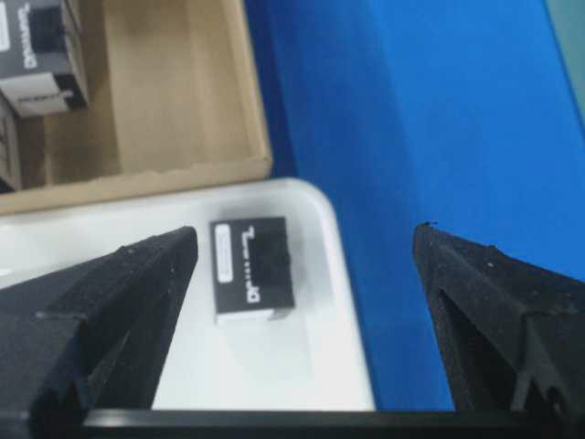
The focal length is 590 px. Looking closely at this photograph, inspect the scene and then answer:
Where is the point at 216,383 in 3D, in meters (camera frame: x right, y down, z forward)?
(-0.047, 0.102, 0.387)

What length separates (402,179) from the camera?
0.44m

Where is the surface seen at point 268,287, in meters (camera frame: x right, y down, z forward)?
(-0.012, 0.036, 0.352)

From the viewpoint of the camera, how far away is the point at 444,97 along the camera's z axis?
18.28 inches

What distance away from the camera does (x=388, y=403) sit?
0.40 metres

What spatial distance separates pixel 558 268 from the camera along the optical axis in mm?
437

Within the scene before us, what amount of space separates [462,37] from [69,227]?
33.5 centimetres

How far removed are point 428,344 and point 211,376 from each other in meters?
0.15

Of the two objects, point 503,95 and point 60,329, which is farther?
point 503,95

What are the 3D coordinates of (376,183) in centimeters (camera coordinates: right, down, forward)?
(6.4, -3.3, 44.0)

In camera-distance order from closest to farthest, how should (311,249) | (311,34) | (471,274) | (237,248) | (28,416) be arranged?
(28,416) < (471,274) < (237,248) < (311,249) < (311,34)

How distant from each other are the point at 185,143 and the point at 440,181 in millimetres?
191

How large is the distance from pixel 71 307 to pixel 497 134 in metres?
0.42

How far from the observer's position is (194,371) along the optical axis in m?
0.39

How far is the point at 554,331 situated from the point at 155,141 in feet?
1.23

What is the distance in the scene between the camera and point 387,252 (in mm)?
426

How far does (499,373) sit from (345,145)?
1.107 feet

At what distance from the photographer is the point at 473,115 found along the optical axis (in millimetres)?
463

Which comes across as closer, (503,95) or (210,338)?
(210,338)

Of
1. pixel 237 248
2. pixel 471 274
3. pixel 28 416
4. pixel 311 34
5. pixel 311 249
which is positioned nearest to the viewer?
pixel 28 416

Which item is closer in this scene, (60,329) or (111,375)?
(60,329)

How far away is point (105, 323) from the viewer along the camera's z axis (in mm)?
99

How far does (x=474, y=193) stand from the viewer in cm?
44.7
